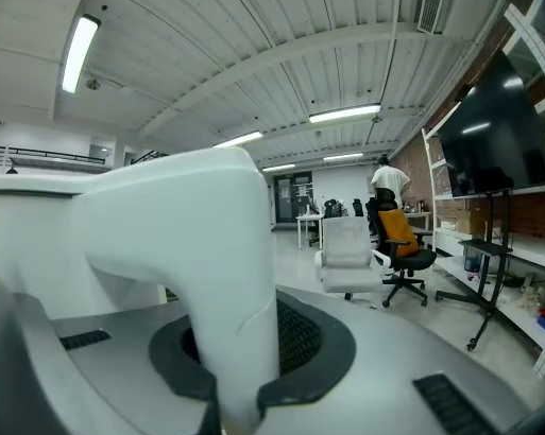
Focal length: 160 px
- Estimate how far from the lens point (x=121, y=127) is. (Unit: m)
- Looks like 2.3m.
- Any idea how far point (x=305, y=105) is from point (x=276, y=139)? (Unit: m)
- Somewhere around 1.5m.
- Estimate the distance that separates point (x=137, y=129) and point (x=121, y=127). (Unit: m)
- Looks like 0.4m.
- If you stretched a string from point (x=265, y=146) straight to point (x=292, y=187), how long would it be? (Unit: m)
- The distance is about 1.5m.
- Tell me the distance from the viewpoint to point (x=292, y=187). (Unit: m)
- About 5.1m.
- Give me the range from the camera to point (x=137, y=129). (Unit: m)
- I'd estimate 2.6m.
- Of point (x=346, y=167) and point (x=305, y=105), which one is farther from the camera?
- It's point (x=346, y=167).
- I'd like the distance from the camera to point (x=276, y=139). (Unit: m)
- Somewhere near 4.1m.
